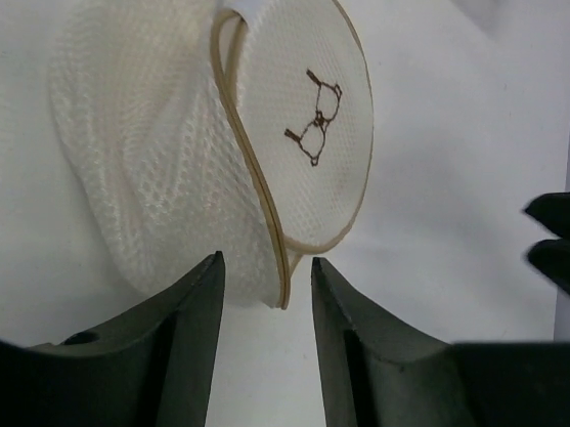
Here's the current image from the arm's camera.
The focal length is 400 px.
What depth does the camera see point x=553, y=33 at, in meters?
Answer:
I'd say 0.63 m.
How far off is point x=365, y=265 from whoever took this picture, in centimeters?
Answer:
Depth: 34 cm.
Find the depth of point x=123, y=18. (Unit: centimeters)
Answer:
20 cm or so.
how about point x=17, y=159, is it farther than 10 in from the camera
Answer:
no
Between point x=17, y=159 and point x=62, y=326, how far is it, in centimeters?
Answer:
They're about 8 cm apart.
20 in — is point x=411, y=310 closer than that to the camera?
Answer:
yes
